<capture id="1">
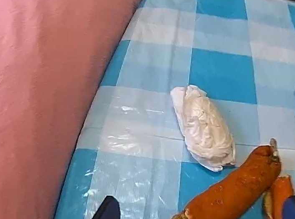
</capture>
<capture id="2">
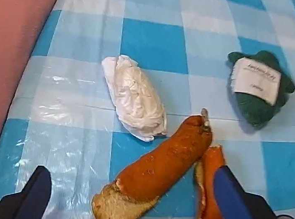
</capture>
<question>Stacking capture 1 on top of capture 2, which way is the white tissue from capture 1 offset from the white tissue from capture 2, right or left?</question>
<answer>right</answer>
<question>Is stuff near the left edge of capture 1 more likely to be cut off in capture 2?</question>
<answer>yes</answer>
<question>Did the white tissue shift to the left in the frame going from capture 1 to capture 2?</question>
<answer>yes</answer>
